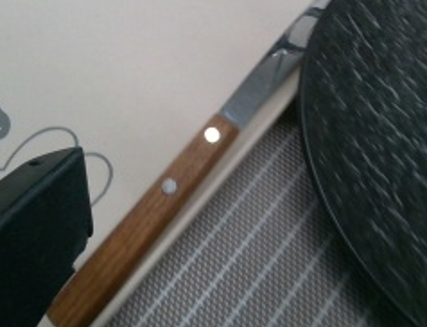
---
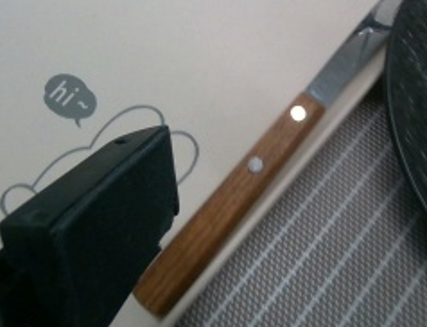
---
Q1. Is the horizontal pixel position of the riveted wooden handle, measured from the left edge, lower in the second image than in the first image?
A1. no

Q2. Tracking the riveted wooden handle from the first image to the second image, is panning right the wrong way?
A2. no

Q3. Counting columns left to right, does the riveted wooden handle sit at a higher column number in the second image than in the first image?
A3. yes

